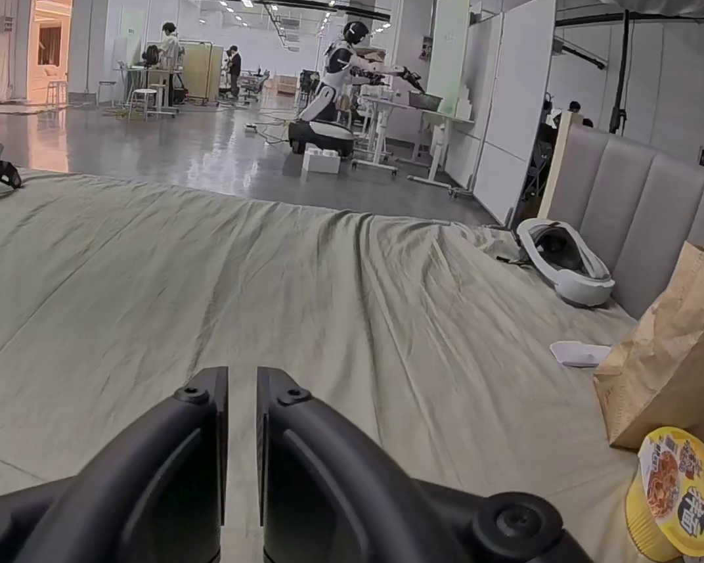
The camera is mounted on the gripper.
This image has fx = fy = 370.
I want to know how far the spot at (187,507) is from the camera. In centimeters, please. Roughly 7.2 cm.
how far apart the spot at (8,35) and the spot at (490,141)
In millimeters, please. Roughly 7892 mm.
